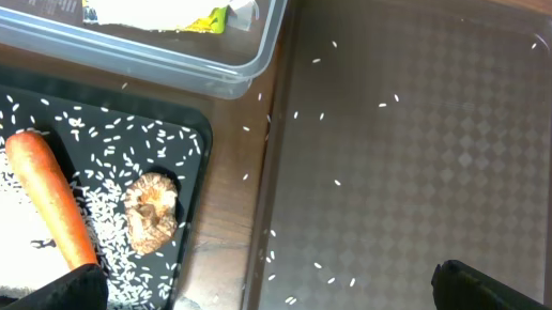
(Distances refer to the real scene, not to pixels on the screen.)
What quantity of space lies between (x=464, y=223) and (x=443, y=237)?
26mm

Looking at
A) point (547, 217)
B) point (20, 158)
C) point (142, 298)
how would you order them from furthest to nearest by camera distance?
point (547, 217) > point (142, 298) > point (20, 158)

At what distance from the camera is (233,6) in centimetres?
31.8

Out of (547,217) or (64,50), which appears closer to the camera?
(64,50)

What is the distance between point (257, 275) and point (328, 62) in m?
0.20

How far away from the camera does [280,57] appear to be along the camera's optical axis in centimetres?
32.4

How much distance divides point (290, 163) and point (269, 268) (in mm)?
95

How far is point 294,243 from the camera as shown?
0.31 m

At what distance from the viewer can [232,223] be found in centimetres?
30.5

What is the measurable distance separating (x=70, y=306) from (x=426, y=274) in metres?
0.31

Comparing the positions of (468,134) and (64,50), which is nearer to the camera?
(64,50)

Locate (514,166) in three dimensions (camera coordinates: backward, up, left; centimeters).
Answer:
(-34.3, -1.1, -23.5)

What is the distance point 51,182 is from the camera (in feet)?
0.87

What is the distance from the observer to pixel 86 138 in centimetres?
29.4

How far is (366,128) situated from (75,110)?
0.26 metres

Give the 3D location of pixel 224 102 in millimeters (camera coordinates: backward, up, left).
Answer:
(-316, 48, 47)

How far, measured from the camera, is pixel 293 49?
1.073ft

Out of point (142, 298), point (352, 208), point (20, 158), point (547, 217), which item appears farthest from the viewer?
point (547, 217)

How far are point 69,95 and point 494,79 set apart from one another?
40.4cm

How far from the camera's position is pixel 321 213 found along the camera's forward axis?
1.029 ft

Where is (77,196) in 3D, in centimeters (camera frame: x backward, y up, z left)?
(-28.7, -3.4, 16.6)

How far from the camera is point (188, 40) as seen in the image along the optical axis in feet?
1.02
